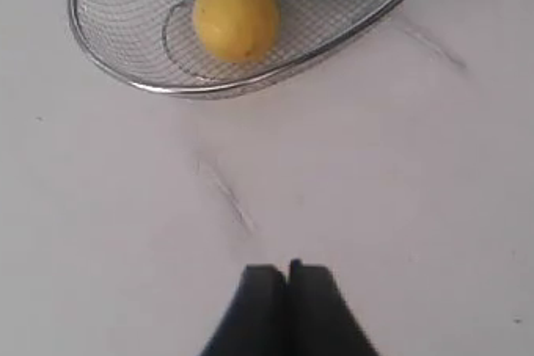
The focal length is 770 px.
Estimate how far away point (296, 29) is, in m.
0.555
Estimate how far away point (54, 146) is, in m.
0.531
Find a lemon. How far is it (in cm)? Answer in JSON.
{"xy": [237, 16], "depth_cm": 49.9}
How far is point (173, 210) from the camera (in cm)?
48.9
